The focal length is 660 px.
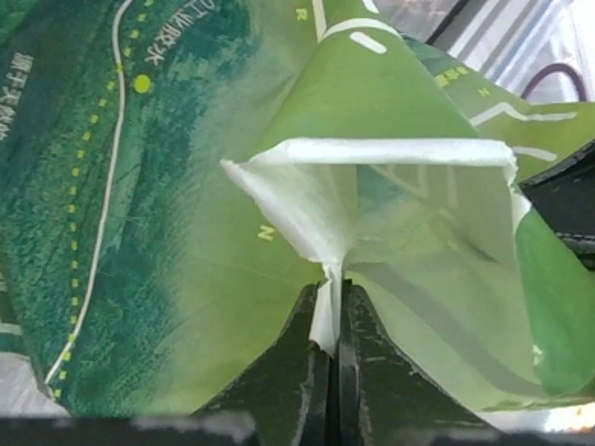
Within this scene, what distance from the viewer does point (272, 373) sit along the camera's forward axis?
93mm

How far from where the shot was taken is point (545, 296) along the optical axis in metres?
0.130

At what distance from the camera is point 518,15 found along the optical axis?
21.69 inches

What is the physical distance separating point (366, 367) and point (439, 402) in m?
0.015

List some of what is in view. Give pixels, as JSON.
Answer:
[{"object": "bag", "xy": [70, 152]}]

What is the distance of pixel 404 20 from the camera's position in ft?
1.491

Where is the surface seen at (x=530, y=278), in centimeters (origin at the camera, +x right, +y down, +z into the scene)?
(4.7, 1.1, 13.0)

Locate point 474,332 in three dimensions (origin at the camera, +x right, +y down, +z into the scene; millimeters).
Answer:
(36, 22, 131)

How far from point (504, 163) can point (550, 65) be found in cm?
54.9

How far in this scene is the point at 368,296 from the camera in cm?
13.2

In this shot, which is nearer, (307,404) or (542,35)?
(307,404)

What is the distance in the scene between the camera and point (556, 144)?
0.182m

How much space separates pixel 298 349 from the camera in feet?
0.337

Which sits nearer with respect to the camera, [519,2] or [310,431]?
[310,431]

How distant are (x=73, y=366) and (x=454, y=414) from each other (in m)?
0.121

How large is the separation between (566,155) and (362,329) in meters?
0.101

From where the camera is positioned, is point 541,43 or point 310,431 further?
point 541,43

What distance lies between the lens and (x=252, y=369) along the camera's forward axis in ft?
0.313
